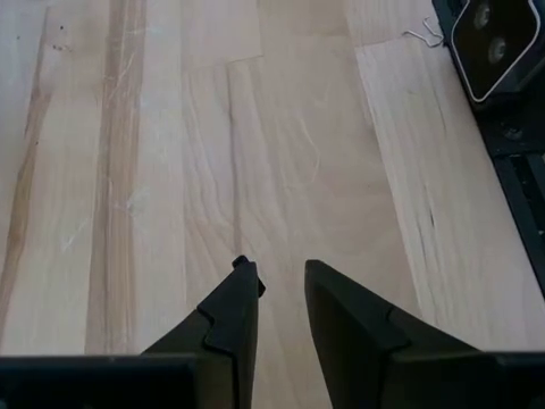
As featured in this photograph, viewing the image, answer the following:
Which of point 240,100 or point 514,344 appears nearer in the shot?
point 514,344

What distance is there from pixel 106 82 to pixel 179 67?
44 mm

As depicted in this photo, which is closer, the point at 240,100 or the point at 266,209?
the point at 266,209

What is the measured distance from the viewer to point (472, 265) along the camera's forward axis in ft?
0.480

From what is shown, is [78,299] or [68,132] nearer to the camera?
[78,299]

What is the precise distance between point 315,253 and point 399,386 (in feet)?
0.326

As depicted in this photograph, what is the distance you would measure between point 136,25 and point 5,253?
15.0 cm

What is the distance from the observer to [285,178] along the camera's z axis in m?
0.169

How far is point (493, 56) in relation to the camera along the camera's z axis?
14.9 cm

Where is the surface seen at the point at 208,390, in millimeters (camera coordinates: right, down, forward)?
(-7, 21, 40)

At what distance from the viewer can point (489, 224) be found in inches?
5.96

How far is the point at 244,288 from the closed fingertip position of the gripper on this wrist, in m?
0.026

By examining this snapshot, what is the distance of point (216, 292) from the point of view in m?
0.082

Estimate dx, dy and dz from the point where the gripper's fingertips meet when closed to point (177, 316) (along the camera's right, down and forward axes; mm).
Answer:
(-41, 26, 40)

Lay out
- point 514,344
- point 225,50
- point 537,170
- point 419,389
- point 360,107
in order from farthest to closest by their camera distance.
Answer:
point 225,50 → point 360,107 → point 537,170 → point 514,344 → point 419,389

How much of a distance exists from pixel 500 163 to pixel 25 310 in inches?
8.55

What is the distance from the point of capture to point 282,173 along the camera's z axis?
0.170m

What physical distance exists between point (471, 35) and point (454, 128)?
0.038 m

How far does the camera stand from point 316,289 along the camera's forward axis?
0.302 ft

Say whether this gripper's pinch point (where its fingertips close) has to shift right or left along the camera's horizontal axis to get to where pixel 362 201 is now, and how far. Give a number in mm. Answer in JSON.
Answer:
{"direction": "right", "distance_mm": 37}

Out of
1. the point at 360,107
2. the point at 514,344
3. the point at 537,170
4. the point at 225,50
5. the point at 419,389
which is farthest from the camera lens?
the point at 225,50

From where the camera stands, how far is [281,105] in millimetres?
185

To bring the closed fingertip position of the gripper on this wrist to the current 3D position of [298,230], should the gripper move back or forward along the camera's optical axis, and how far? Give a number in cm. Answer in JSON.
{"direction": "forward", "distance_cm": 4.9}

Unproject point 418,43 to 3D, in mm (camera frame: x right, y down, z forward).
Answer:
(72, -80, 190)

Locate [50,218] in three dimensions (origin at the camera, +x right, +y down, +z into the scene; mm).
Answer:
(-111, 7, 175)

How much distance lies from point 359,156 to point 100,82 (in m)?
0.151

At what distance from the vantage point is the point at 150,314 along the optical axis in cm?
15.1
